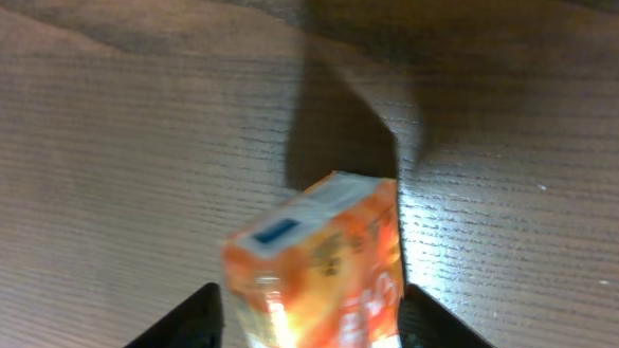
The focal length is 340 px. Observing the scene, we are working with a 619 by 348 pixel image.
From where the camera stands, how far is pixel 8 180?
0.156 m

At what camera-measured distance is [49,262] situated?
6.90 inches

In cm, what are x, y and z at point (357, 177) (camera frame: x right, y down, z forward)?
(1.6, 0.1, 11.6)

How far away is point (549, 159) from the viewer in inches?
3.96

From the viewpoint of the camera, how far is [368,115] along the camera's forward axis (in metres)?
0.108

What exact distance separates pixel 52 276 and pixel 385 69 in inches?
7.76

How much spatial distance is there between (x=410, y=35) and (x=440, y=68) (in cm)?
1.3

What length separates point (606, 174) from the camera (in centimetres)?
9.9

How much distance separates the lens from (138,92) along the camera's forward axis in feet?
0.402

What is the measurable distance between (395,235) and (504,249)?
0.037m

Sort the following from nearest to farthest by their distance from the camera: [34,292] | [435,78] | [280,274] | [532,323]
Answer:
[280,274]
[435,78]
[532,323]
[34,292]

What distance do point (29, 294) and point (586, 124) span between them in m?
0.269

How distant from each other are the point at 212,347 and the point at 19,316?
0.632ft

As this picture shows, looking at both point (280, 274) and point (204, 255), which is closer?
point (280, 274)

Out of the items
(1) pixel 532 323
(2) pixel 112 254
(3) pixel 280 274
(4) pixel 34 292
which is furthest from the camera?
(4) pixel 34 292

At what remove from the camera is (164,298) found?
16.6 cm

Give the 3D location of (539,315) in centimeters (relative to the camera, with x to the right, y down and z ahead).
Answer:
(8.3, 5.1, 12.3)

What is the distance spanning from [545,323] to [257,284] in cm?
11.1

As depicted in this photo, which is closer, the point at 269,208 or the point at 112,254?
the point at 269,208

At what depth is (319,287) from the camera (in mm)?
85

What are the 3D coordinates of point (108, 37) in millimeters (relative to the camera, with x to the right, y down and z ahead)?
(-68, -46, 116)

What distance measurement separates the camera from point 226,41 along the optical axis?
0.355 ft

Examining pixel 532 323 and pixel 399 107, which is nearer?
pixel 399 107
